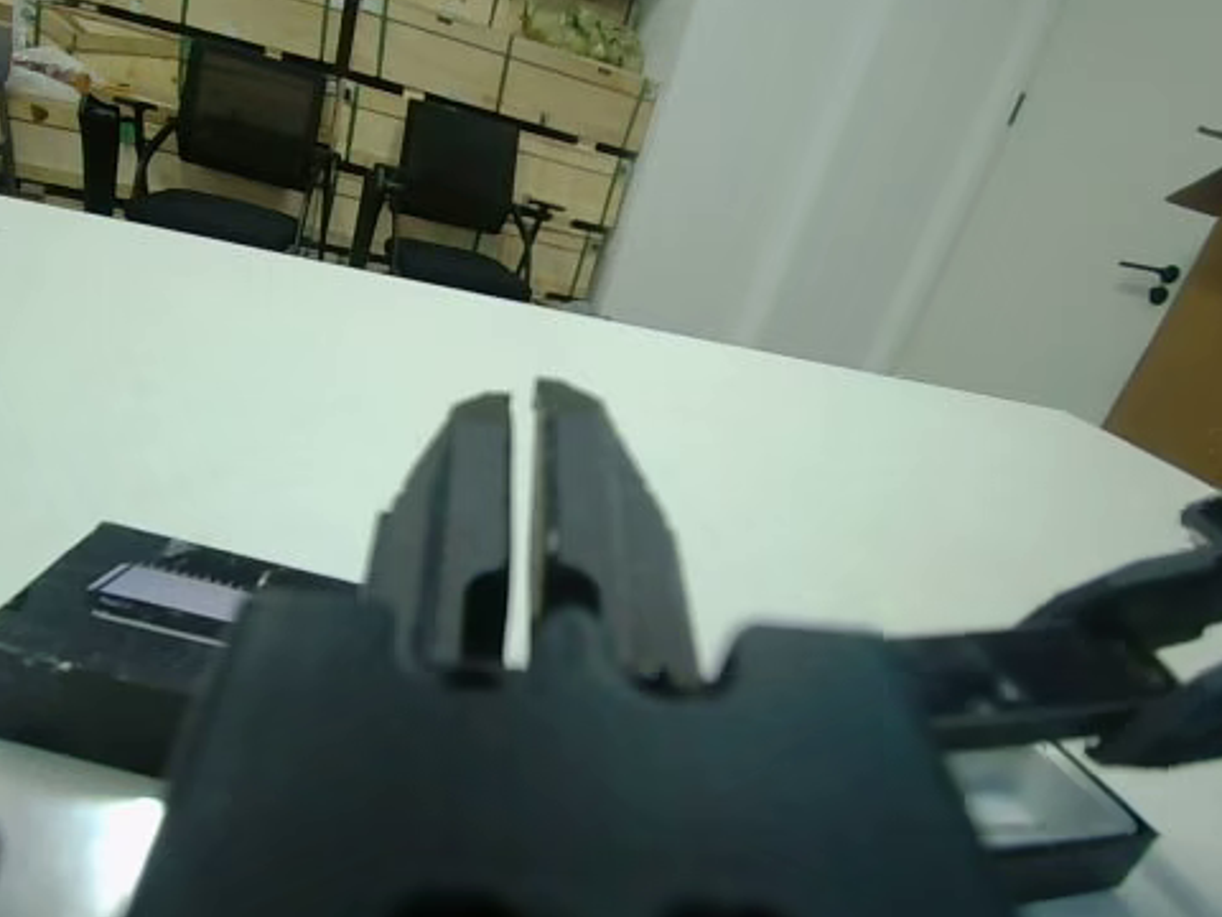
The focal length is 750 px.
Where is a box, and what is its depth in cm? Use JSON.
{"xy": [85, 671], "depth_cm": 15.8}
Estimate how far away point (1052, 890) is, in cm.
20.3
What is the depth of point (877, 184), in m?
2.74
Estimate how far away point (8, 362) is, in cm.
33.4
